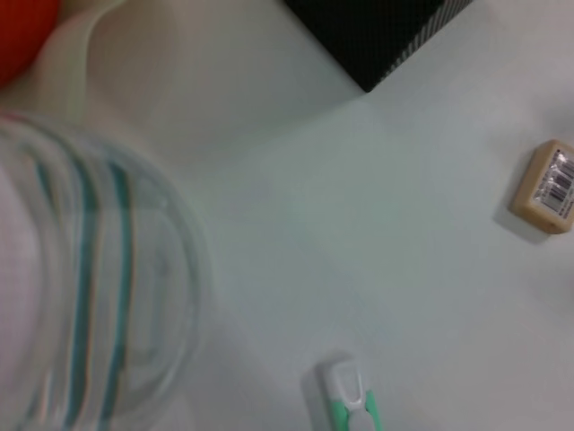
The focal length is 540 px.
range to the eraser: 224 millimeters
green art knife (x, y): (352,407)
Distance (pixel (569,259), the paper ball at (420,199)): No paper ball in view
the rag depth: No rag visible
